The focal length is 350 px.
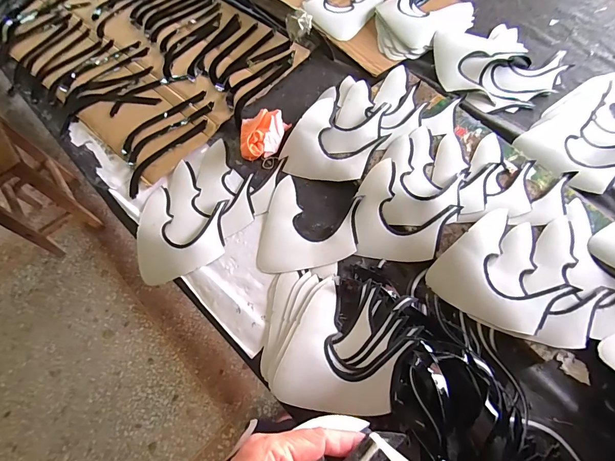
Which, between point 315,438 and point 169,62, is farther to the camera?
point 169,62

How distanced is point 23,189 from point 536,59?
2067mm

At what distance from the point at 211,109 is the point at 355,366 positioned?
609 mm

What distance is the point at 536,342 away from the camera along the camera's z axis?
53.0cm

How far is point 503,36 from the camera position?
854 millimetres

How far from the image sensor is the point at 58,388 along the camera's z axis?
52.63 inches

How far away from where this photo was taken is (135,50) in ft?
2.90

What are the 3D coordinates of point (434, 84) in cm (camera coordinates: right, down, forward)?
(28.8, -33.4, 79.0)

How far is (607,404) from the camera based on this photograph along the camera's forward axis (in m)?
0.50

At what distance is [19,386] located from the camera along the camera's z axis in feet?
4.47

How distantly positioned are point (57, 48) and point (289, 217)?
0.82m

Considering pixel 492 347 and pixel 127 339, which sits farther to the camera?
pixel 127 339

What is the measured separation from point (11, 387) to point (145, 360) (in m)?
0.53

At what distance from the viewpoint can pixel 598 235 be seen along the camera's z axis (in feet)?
1.97

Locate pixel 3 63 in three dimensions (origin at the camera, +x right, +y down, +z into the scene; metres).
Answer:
(-0.818, -0.451, 0.933)

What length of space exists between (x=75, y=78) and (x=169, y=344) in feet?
3.23

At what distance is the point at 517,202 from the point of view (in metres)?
0.64

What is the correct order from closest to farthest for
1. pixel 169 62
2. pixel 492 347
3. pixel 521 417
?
pixel 521 417, pixel 492 347, pixel 169 62

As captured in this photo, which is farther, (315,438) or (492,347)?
(492,347)

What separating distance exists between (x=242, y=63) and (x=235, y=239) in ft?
1.51

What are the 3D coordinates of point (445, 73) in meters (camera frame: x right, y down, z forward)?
(0.316, -0.359, 0.793)

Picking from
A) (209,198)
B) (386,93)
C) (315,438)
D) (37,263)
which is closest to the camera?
(315,438)

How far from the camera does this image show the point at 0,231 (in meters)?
1.66
